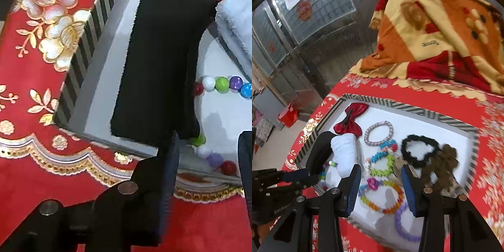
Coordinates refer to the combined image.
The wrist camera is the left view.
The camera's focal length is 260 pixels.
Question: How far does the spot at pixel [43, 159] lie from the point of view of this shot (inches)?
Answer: 7.8 in

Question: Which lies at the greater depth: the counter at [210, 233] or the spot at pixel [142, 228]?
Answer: the counter at [210, 233]

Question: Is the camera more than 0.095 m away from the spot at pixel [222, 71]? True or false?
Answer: true

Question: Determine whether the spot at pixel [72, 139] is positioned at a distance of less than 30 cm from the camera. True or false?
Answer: true

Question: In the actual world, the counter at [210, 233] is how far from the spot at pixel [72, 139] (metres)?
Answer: 0.115 m

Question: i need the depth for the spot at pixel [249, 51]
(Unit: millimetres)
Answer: 135 mm

